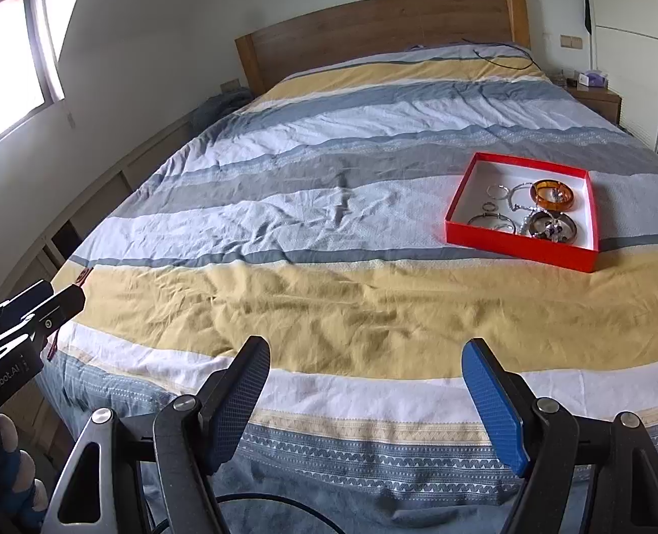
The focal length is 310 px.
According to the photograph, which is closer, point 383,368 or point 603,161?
point 383,368

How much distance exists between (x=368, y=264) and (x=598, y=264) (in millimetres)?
305

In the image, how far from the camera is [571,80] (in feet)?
3.628

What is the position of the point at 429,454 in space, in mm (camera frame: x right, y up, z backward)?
(76, -153, -210)

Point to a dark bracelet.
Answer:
(554, 226)

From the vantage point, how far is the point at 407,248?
16.02 inches

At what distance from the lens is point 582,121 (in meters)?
0.568

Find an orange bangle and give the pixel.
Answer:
[554,193]

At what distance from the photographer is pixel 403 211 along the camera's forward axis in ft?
1.530

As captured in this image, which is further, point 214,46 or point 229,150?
point 214,46

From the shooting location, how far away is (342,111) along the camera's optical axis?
3.277ft

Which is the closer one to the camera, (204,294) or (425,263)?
(425,263)

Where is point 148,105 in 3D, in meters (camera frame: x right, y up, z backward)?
(-1.197, 1.005, -1.561)

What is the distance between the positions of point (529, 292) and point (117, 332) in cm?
62.5

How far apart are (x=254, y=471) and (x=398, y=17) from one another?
202.7cm

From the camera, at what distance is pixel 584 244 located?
30.8 cm

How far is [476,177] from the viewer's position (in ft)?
1.546

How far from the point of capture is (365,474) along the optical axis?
223 mm

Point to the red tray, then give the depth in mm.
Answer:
[521,246], 323 mm

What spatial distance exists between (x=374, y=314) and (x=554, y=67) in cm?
210.3
